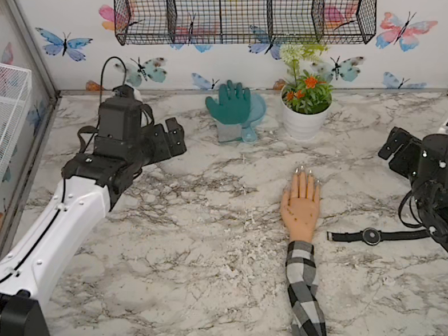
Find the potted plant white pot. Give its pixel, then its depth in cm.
(306, 101), 102.6 cm
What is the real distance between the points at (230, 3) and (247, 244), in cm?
55.2
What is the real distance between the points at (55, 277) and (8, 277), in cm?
5.4
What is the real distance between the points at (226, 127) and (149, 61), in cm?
29.2
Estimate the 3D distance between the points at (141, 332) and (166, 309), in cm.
6.2
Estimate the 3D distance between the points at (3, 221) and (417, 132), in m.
1.071
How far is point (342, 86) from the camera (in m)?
1.269
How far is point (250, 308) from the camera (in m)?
0.855
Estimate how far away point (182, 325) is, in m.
0.839
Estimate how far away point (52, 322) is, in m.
0.846
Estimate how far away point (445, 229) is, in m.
0.598
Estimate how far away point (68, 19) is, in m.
1.065
